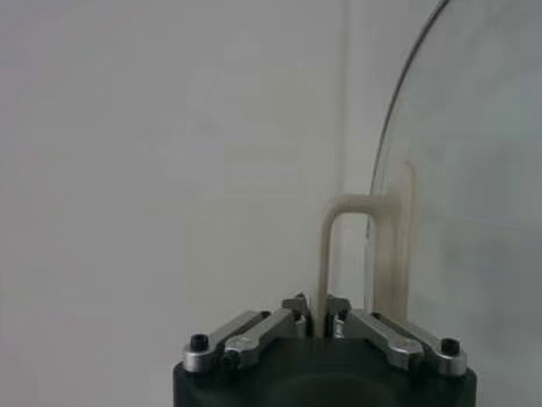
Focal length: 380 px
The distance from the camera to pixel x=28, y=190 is 54.2cm.
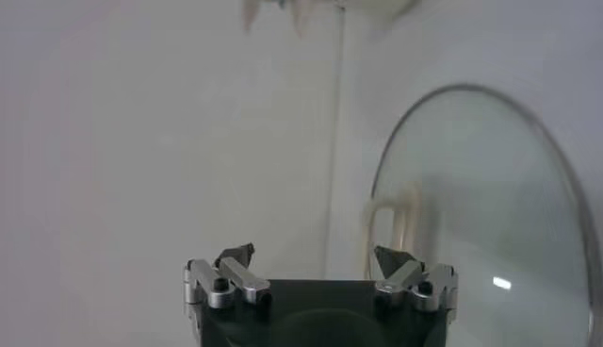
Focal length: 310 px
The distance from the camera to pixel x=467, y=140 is 25.4cm.
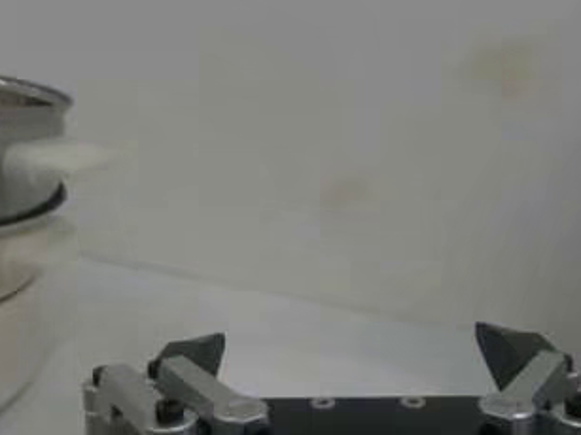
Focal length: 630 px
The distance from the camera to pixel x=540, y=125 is 72.7cm.
